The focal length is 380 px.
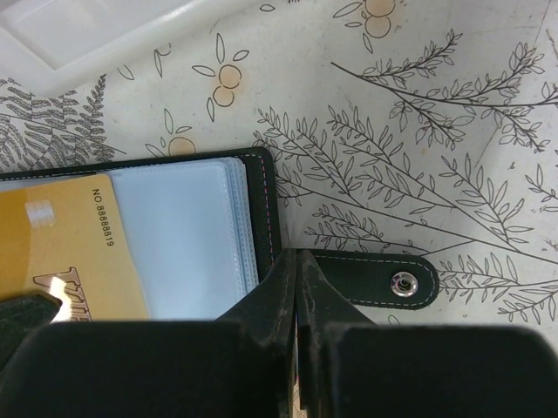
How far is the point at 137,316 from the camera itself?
171mm

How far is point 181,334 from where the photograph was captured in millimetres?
33

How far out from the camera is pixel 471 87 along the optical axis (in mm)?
123

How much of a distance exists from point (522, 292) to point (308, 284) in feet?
0.28

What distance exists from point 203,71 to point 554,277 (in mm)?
151

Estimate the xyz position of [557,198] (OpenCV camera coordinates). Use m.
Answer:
(0.094, -0.004, 0.121)

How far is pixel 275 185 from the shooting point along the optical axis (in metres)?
0.15

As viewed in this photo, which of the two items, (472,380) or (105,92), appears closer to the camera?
(472,380)

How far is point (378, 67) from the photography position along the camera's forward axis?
0.13 m

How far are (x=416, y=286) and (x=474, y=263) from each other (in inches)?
0.89

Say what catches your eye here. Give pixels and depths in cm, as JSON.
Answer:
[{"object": "gold card", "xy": [39, 245], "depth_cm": 15.7}]

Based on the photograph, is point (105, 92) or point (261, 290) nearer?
point (261, 290)

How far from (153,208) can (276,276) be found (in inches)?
2.80

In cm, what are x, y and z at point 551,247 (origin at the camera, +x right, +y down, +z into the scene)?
(9.4, 1.3, 12.4)

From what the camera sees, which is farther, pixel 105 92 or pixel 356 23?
pixel 105 92

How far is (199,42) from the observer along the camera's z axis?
0.15 meters

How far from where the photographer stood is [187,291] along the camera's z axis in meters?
0.16

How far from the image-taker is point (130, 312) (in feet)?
0.56
